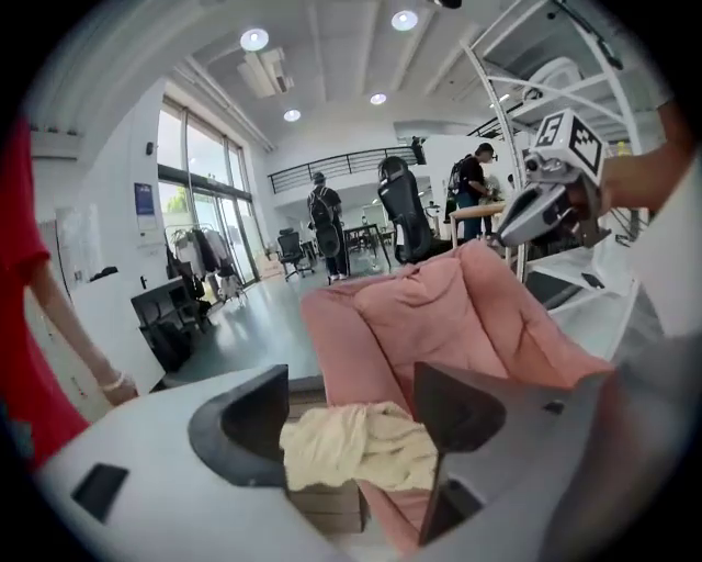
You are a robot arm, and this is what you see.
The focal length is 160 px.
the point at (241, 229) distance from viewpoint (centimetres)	400.6
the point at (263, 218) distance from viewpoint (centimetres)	485.6
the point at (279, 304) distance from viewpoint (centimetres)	226.4
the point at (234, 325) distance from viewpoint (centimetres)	183.6
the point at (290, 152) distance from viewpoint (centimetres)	520.9
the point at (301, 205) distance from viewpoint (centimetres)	636.3
